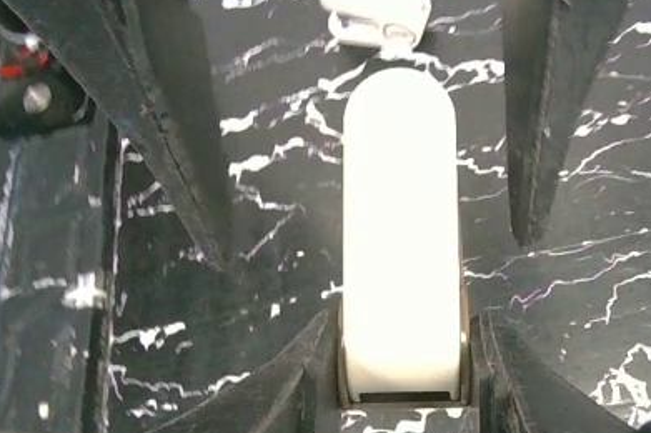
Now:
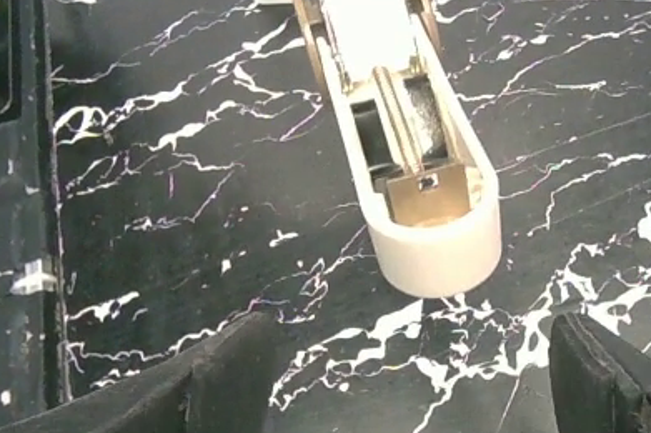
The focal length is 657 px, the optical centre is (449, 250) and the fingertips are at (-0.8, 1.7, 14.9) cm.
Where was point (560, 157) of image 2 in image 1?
[628, 248]
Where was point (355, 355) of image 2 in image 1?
[394, 426]
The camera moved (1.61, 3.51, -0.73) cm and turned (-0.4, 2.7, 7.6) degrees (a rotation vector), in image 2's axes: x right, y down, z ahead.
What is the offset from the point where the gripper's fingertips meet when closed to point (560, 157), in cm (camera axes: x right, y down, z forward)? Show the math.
In image 1: (628, 248)
Lens distortion: small
Without the rotation = (628, 248) rotated by (0.4, -2.7, -7.6) degrees = (593, 222)
Disparity in y = 222 − 157 = 65 px
Pixels from centre = 222 − 250 = -28 px
Depth = (focal length × move down − pixels from centre × move ahead) / disparity = (657 × 3.51 − (-28) × (-0.73)) / 65 = (2306.07 − 20.44) / 65 = 2285.63 / 65 = 35.2 cm
Right of the camera = (x − centre x) × depth / focal length = (560 − 449) × 35.2 / 657 = 5.9 cm
Down from the camera = (y − centre y) × depth / focal length = (157 − 250) × 35.2 / 657 = -5.0 cm
Offset = (right, down, depth) − fingertips = (5.9, -5.0, 35.2) − (-0.8, 1.7, 14.9) = (6.7, -6.7, 20.3) cm
Between the fingers? no
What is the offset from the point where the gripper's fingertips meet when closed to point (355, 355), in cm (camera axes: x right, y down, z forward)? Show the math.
In image 1: (394, 426)
Lens distortion: small
Without the rotation = (394, 426) rotated by (0.4, -2.7, -7.6) degrees = (386, 430)
Disparity in y = 430 − 355 = 75 px
Pixels from centre = 430 − 250 = 180 px
Depth = (focal length × move down − pixels from centre × move ahead) / disparity = (657 × 3.51 − 180 × (-0.73)) / 75 = (2306.07 − (-131.4)) / 75 = 2437.47 / 75 = 32.5 cm
Right of the camera = (x − centre x) × depth / focal length = (355 − 449) × 32.5 / 657 = -4.6 cm
Down from the camera = (y − centre y) × depth / focal length = (355 − 250) × 32.5 / 657 = 5.2 cm
Offset = (right, down, depth) − fingertips = (-4.6, 5.2, 32.5) − (-0.8, 1.7, 14.9) = (-3.8, 3.5, 17.6) cm
Between the fingers? no
